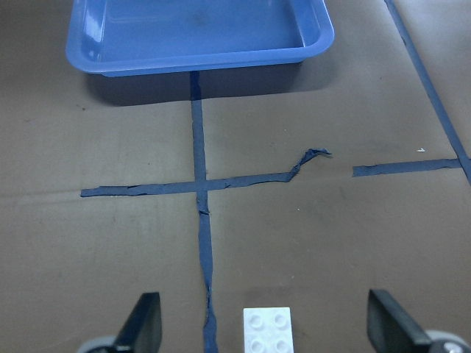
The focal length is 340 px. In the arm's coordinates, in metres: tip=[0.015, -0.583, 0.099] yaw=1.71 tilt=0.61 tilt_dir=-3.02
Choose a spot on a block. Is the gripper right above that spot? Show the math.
Block: pixel (268, 333)
Spot straight below the gripper: (255, 320)
Offset right in the image ≈ 0.009 m
Offset up in the image ≈ -0.008 m
Image right, in the arm's axes = (cos(yaw), sin(yaw)) = (cos(1.71), sin(1.71)) = (-0.139, 0.990)
Image up, in the arm's axes = (-sin(yaw), cos(yaw)) = (-0.990, -0.139)
Move = offset right · image right + offset up · image up = 0.009 · (-0.139, 0.990) + (-0.008) · (-0.990, -0.139) = (0.007, 0.010) m
New position = tip + move = (0.015, -0.583) + (0.007, 0.010) = (0.022, -0.573) m
Length of the move = √(0.007² + 0.010²) = 0.012 m
Lined up (within 0.02 m)? 0.012 < 0.02, so yes
